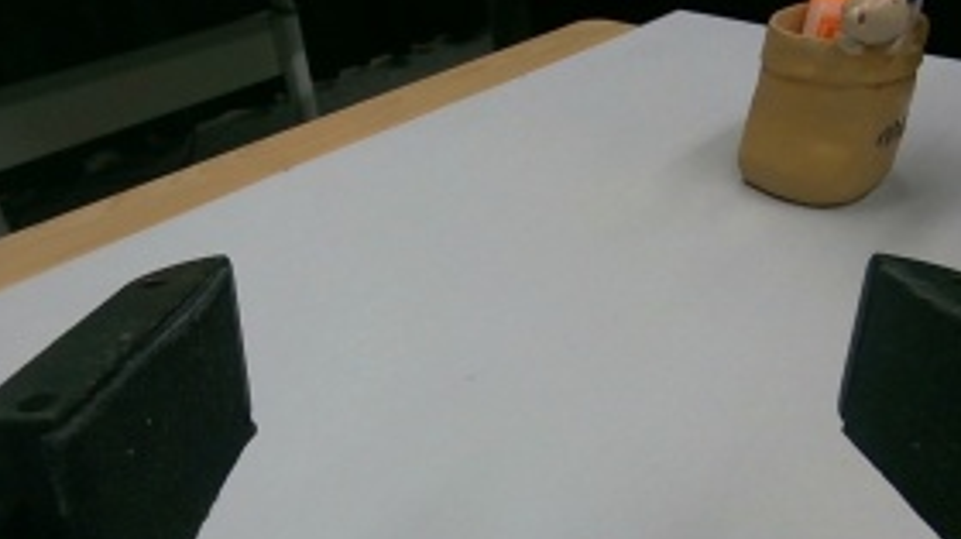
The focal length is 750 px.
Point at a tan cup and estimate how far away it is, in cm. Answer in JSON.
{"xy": [835, 94], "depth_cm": 33.4}
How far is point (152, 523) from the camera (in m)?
0.079
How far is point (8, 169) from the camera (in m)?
1.880
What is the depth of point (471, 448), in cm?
25.3
